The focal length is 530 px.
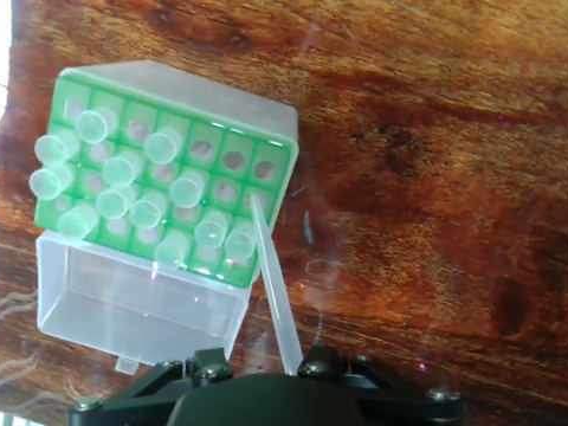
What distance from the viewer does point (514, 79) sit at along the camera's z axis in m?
0.378

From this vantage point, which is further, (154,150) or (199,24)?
(199,24)

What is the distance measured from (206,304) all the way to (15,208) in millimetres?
182

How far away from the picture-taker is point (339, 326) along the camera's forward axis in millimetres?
454

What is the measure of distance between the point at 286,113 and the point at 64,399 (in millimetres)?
345

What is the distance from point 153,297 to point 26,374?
196 mm

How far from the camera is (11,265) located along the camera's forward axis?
0.454m

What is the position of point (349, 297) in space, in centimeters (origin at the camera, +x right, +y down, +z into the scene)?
(5.4, 7.0, 44.4)

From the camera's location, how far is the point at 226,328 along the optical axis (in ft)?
1.269

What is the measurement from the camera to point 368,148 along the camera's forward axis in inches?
15.77

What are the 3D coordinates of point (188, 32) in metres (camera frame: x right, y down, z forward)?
(-0.068, -0.129, 0.380)

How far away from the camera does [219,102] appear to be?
311 mm

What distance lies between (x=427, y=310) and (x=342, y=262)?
3.23 inches

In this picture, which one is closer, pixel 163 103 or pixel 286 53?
pixel 163 103

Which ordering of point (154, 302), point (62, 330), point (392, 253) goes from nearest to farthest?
point (62, 330) < point (154, 302) < point (392, 253)

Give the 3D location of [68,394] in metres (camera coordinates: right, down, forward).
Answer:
(-0.200, 0.168, 0.497)

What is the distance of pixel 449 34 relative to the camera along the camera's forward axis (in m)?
0.370

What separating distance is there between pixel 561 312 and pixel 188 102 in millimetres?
346

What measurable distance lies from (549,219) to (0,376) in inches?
19.44

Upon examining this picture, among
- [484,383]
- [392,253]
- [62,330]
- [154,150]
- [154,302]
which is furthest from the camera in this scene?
[484,383]

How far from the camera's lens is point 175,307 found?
391mm

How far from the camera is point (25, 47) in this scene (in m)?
0.391

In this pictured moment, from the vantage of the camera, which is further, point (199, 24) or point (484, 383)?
point (484, 383)
